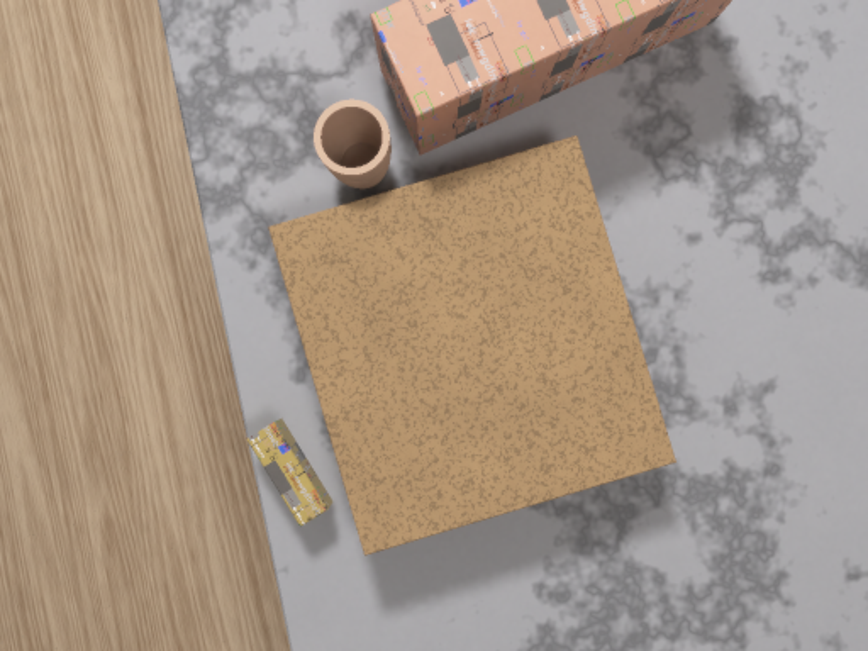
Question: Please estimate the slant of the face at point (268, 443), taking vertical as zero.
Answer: approximately 90 deg

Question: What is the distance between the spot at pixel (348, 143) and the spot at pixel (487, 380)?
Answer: approximately 20.0cm

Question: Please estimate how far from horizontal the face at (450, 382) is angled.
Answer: approximately 0 deg

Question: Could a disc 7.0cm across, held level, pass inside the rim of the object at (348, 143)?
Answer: no

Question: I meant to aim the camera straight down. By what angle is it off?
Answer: approximately 1 deg

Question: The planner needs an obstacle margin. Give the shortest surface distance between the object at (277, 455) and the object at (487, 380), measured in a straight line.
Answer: approximately 1.9cm

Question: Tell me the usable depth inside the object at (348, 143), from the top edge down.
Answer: approximately 7.1cm

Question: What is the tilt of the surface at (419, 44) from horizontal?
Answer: approximately 0 deg

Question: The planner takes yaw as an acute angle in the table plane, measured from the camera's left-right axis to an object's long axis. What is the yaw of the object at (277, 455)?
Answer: approximately 58 deg

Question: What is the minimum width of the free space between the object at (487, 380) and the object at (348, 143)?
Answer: approximately 1.1cm

